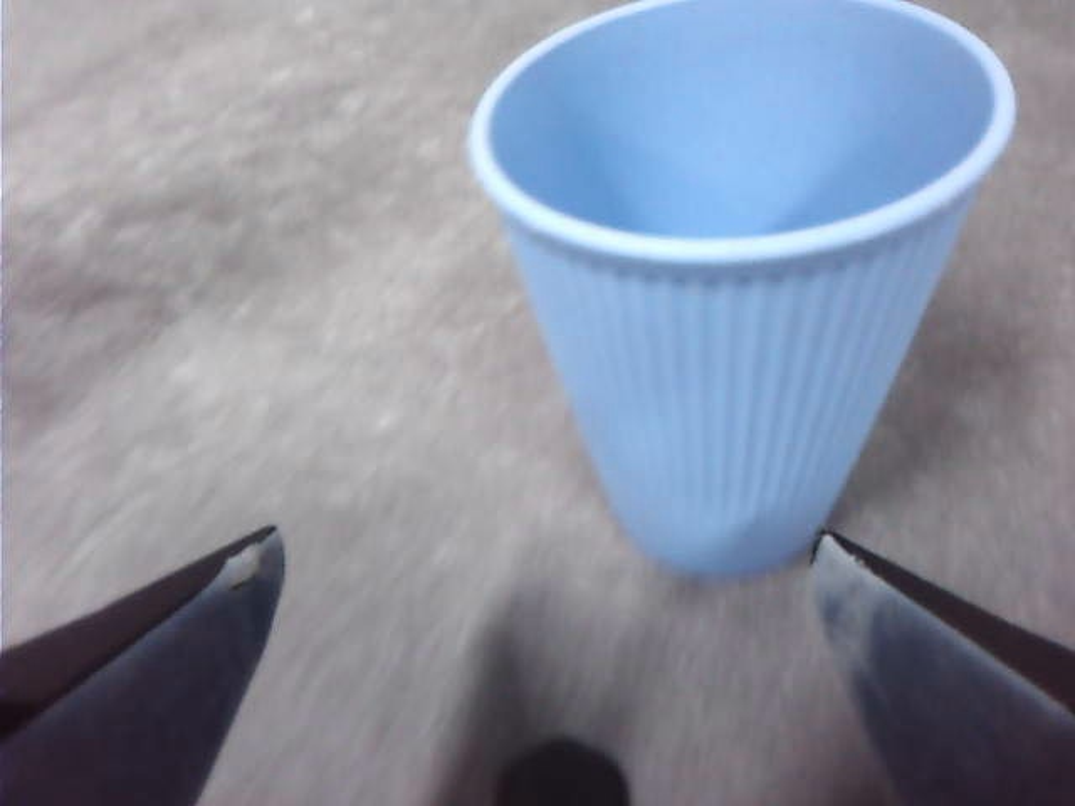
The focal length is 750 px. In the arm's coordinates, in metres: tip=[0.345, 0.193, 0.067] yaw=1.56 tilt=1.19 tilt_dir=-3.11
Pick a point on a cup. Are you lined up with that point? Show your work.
Cup: pixel (739, 286)
Going straight down, the gripper lands at: (574, 688)
Error right in the image ≈ 0.031 m
Error up in the image ≈ 0.005 m
Image right, in the arm's axes = (cos(yaw), sin(yaw)) = (cos(1.56), sin(1.56)) = (0.011, 1.000)
Image up, in the arm's axes = (-sin(yaw), cos(yaw)) = (-1.000, 0.011)
Move = error right × image right + error up × image up = 0.031 × (0.011, 1.000) + 0.005 × (-1.000, 0.011) = (-0.005, 0.031) m
Target = tip + move = (0.345, 0.193) + (-0.005, 0.031) = (0.340, 0.224) m
Length of the move = √((-0.005)² + 0.031²) = 0.031 m
Lined up (within 0.02 m)? 0.031 ≥ 0.02, so no
